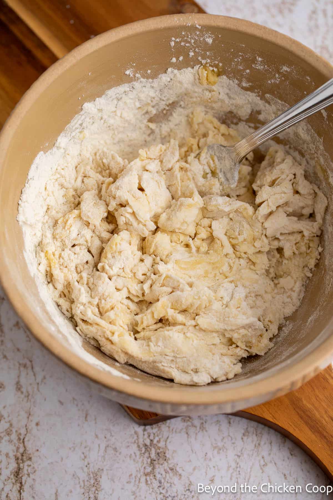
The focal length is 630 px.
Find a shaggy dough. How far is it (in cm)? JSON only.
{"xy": [181, 252], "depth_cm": 40.9}
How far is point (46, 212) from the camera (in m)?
0.415
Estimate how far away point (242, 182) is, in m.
0.441
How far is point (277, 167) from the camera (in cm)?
42.5
